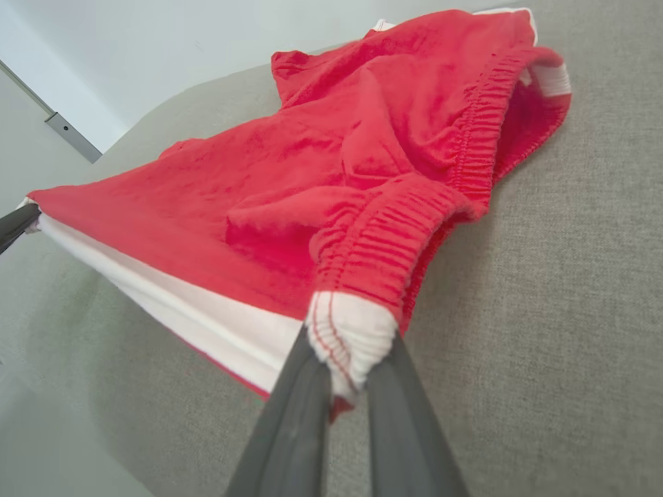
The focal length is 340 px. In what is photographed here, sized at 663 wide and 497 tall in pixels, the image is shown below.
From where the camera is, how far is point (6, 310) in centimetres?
37.2

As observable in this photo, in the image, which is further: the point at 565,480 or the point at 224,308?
the point at 224,308

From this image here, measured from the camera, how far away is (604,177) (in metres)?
0.145

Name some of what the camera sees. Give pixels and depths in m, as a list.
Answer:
- elastic waistband (351, 337): 0.074 m

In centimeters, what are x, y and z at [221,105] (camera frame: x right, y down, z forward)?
(-13.4, -17.6, 44.2)

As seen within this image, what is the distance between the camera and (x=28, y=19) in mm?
928

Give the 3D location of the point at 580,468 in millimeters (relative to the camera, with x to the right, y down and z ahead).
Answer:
(79, 70, 94)

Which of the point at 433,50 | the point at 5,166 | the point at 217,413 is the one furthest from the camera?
the point at 5,166

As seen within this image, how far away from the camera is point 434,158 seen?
16.5 cm

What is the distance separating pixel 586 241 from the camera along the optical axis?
132 mm

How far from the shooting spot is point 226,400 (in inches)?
6.83

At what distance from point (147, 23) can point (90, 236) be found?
0.775m

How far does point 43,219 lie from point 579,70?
0.368 m

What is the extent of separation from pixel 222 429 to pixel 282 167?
16.8 cm

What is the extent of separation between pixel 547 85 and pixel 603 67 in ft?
0.180

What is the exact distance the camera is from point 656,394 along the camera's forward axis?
0.094 m

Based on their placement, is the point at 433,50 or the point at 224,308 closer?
the point at 224,308

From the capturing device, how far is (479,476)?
4.15 inches
